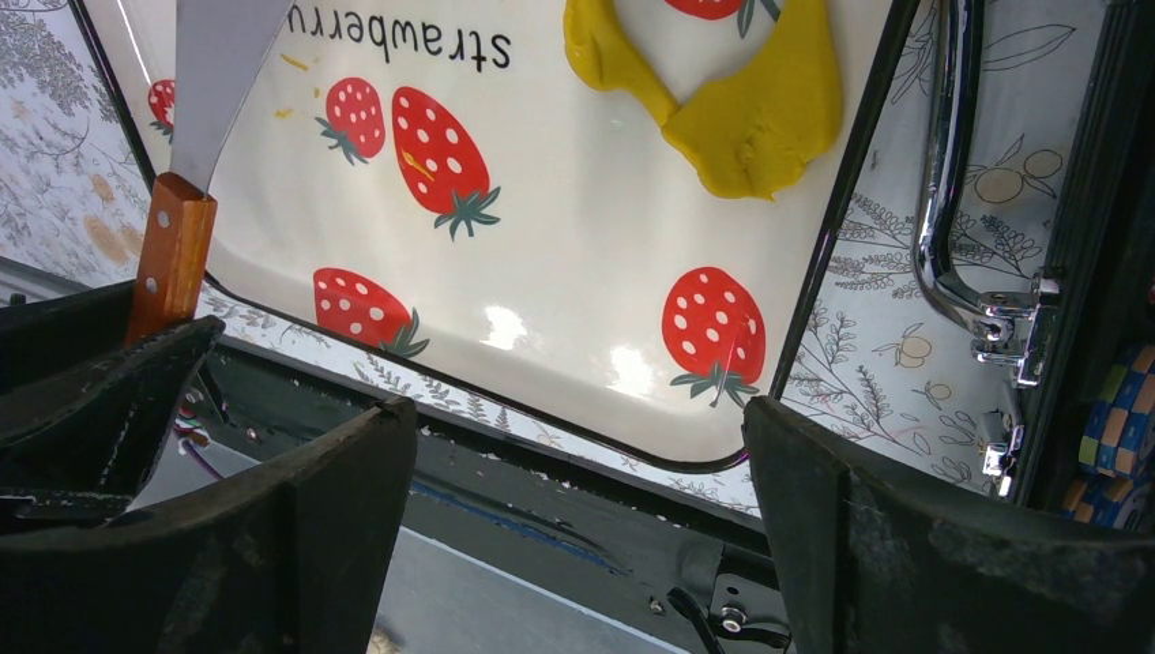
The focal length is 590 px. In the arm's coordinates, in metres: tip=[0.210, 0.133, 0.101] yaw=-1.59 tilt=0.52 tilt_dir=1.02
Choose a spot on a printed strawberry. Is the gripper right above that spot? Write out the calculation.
Printed strawberry: pixel (711, 316)
Where the gripper would land: (694, 249)
Gap right in the image ≈ 0.010 m
Gap up in the image ≈ -0.028 m
Image right, in the arm's axes = (cos(yaw), sin(yaw)) = (cos(-1.59), sin(-1.59)) = (-0.019, -1.000)
Image up, in the arm's axes = (-sin(yaw), cos(yaw)) = (1.000, -0.019)
Move = gap right * image right + gap up * image up = 0.010 * (-0.019, -1.000) + (-0.028) * (1.000, -0.019) = (-0.028, -0.009) m
Target = tip + move = (0.210, 0.133) + (-0.028, -0.009) = (0.182, 0.124) m
Length of the move = sqrt((-0.028)^2 + (-0.009)^2) = 0.029 m
Lined up (within 0.02 m)? 0.029 >= 0.02, so no
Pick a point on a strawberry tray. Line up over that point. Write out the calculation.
Strawberry tray: pixel (470, 217)
Where the gripper would land: (694, 249)
Gap right in the image ≈ -0.100 m
Gap up in the image ≈ -0.006 m, after correcting for the viewing angle (in raw pixels, the point is above the landing spot)
Image right, in the arm's axes = (cos(yaw), sin(yaw)) = (cos(-1.59), sin(-1.59)) = (-0.019, -1.000)
Image up, in the arm's axes = (-sin(yaw), cos(yaw)) = (1.000, -0.019)
Move = gap right * image right + gap up * image up = -0.100 * (-0.019, -1.000) + (-0.006) * (1.000, -0.019) = (-0.004, 0.100) m
Target = tip + move = (0.210, 0.133) + (-0.004, 0.100) = (0.206, 0.233) m
Length of the move = sqrt((-0.004)^2 + 0.100^2) = 0.100 m
Lined up before moving (within 0.02 m)? 0.100 >= 0.02, so no
